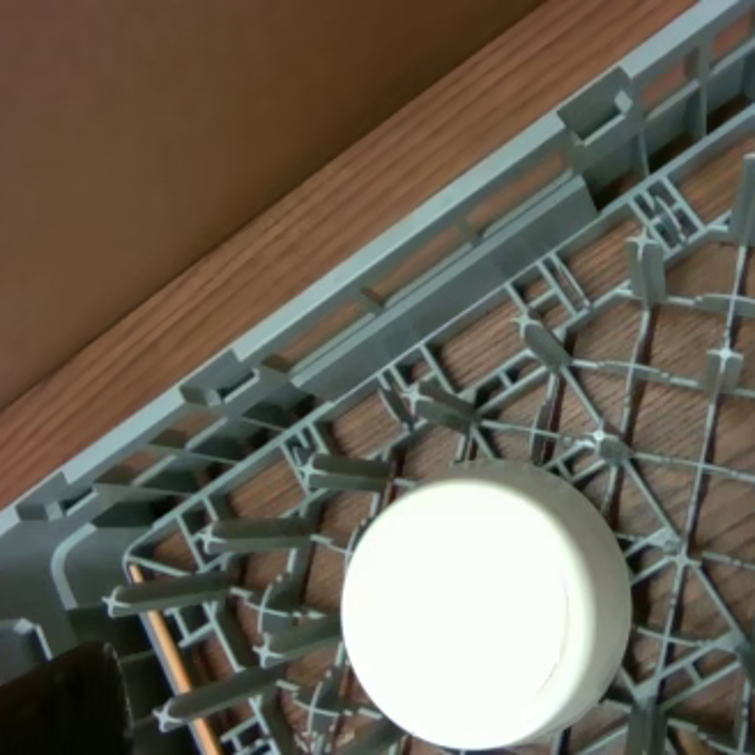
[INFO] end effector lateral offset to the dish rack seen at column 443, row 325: 2.0 cm to the left.
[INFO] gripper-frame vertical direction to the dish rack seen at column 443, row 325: Down.
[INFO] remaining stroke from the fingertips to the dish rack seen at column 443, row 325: 29.0 cm.
